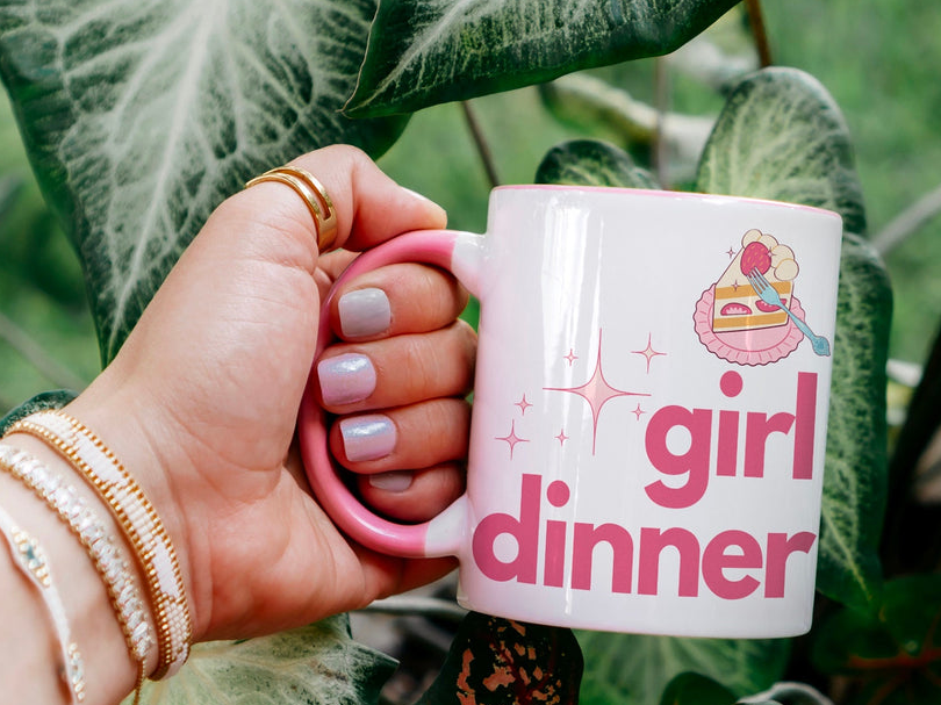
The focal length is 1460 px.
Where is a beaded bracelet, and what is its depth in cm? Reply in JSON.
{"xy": [31, 574], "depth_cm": 31.6}
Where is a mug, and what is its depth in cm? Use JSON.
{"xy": [626, 412], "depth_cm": 31.9}
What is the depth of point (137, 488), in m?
0.332
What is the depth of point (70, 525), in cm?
32.5
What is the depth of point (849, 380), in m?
0.379
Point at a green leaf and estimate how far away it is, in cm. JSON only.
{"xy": [821, 174], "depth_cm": 38.2}
